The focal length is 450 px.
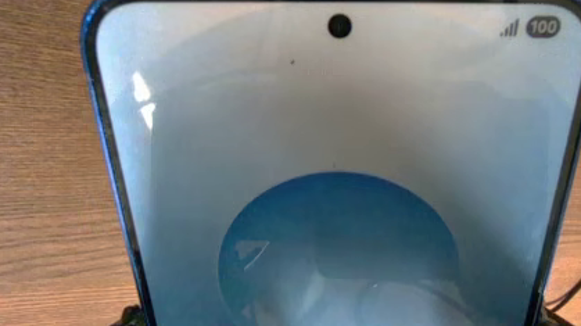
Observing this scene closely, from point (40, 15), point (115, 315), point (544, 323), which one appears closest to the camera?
point (544, 323)

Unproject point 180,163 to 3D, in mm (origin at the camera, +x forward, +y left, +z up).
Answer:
(73, 17, 0)

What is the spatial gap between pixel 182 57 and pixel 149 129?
0.013 metres

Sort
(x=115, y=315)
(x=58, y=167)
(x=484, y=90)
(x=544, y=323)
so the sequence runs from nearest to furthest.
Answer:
(x=484, y=90)
(x=544, y=323)
(x=58, y=167)
(x=115, y=315)

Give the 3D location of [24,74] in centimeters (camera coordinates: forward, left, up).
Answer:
(20.5, 11.1, 3.7)

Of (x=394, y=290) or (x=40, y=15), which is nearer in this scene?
(x=394, y=290)

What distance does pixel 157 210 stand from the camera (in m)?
0.076

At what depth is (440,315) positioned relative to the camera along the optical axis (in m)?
0.077

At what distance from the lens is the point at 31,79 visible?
0.678 feet

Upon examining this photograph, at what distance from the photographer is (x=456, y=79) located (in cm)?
5.8

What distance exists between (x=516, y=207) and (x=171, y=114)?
5.4 cm

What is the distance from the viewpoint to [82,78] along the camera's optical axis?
21.2cm

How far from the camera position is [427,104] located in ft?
0.197

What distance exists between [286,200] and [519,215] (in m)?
0.037

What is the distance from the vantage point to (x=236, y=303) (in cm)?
8.2

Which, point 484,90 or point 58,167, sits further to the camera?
point 58,167

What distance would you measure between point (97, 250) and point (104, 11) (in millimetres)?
208

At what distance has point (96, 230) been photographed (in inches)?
9.61

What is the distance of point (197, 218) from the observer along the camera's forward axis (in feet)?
0.251

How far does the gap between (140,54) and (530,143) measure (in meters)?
0.057

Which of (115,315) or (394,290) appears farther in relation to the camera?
(115,315)

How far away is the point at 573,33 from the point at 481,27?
1.2 centimetres

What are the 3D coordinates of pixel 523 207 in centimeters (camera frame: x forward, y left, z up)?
(6.5, -3.6, -0.7)
